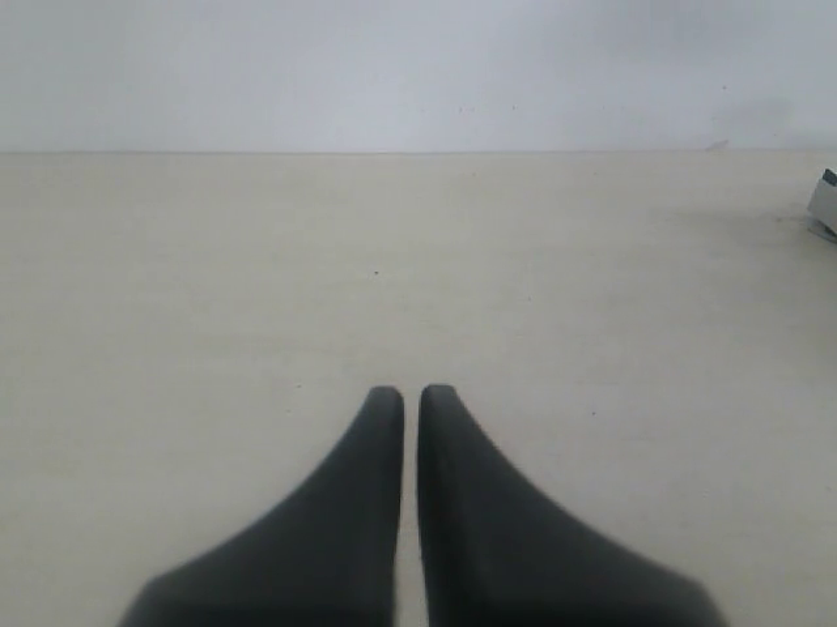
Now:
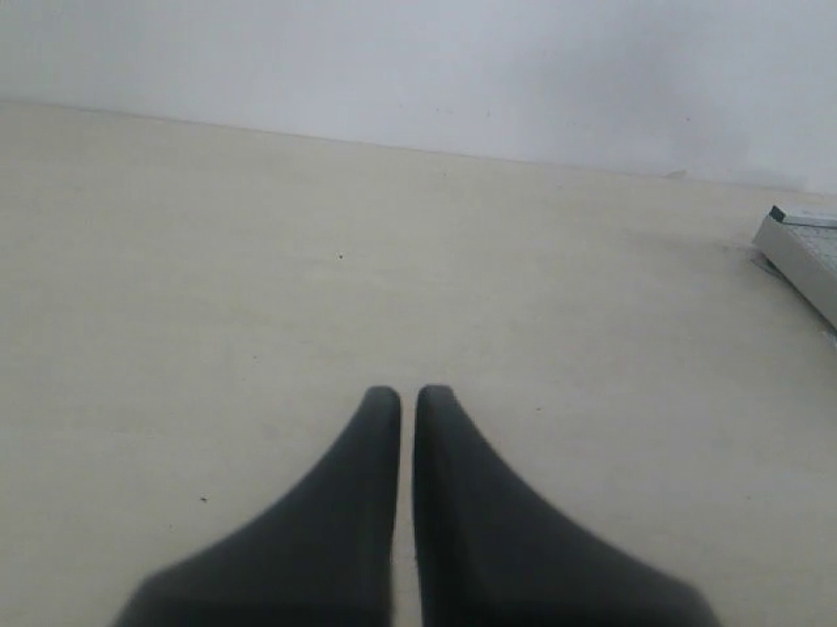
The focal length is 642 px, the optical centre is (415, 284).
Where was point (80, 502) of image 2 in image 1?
[133, 542]
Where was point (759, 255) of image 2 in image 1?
[815, 223]
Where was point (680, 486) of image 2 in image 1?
[746, 482]
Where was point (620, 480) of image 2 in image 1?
[680, 480]
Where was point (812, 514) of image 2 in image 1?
out of view
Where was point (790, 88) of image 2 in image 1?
[833, 42]
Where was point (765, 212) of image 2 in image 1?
[819, 176]
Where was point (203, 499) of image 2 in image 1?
hidden
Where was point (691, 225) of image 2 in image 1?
[738, 198]
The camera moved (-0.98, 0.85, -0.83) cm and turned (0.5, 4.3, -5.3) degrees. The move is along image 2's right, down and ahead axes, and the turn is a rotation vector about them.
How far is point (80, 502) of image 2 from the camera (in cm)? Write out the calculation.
Same point in image 1: (133, 542)
Lens distortion: small
Corrected for the turn = (133, 542) rotated by (-0.5, -4.3, 5.3) degrees = (48, 528)
Disparity in x = 48 - 80 = -32 px
Pixels from centre = 48 - 415 = -367 px
Depth = (focal length * move right - pixels from centre * move ahead) / disparity = (642 * (-0.98) - (-367) * (-0.83)) / (-32) = (-629.16 - 304.61) / (-32) = -933.77 / (-32) = 29.2 cm
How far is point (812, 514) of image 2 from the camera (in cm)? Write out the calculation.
Same point in image 1: out of view, so can't triangulate
Depth by eye ≈ 34.1 cm
